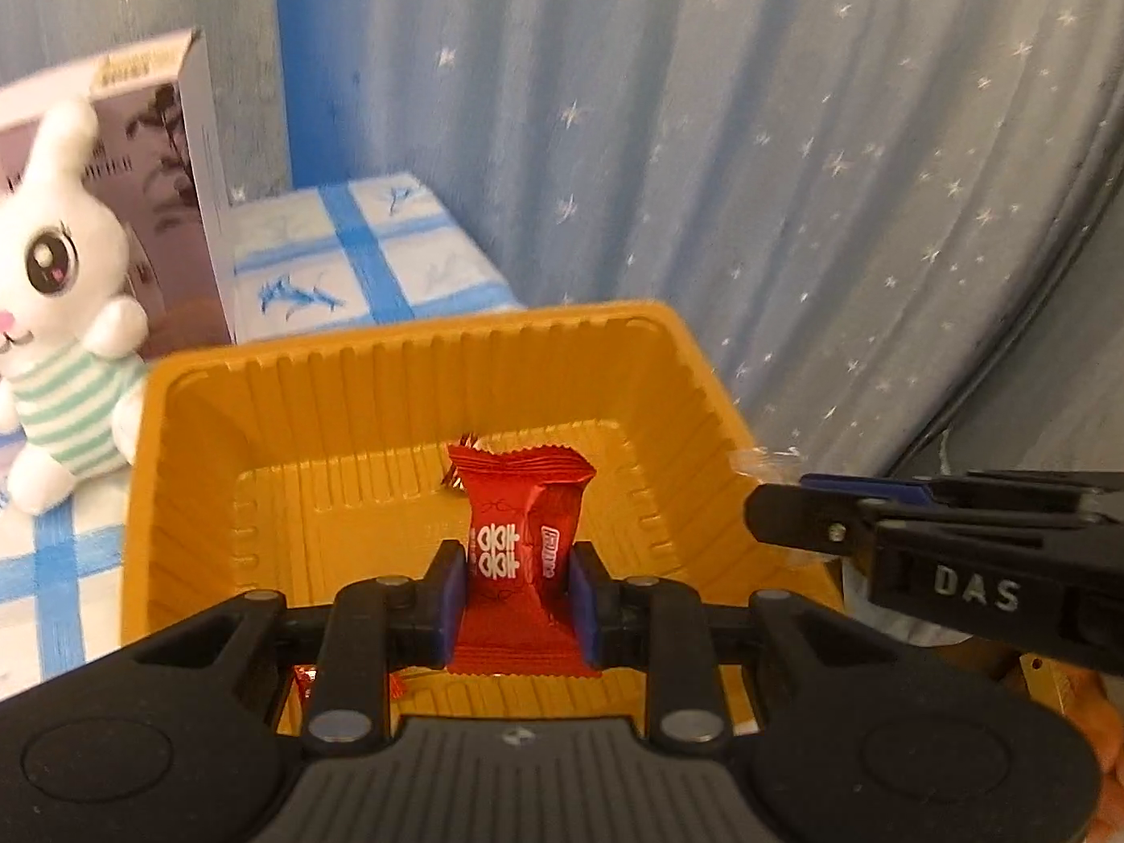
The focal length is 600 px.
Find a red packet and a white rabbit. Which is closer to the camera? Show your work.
Red packet: pixel (524, 542), depth: about 14.2 cm
White rabbit: pixel (41, 277), depth: about 20.3 cm
Depths: 14.2 < 20.3
Answer: red packet
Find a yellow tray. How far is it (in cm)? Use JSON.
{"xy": [403, 375], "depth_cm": 29.3}
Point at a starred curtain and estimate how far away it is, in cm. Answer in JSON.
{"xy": [773, 141], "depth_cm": 60.2}
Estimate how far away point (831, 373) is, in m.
0.983
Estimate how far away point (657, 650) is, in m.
0.079
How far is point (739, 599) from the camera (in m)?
0.255
